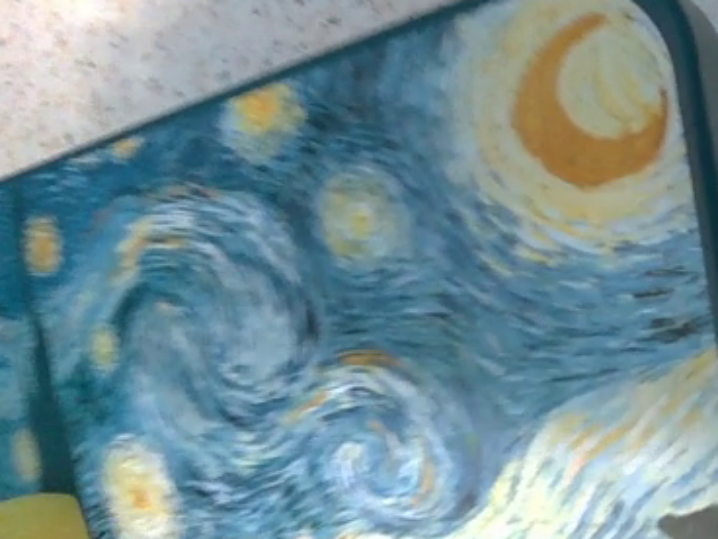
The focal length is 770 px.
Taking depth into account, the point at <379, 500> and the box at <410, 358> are 2.2 centimeters apart.
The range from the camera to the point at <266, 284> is 12.3 centimeters.
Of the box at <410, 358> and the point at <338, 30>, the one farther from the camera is the point at <338, 30>.
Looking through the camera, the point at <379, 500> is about 11.2 centimeters away.
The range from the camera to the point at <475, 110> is 9.6 centimeters.
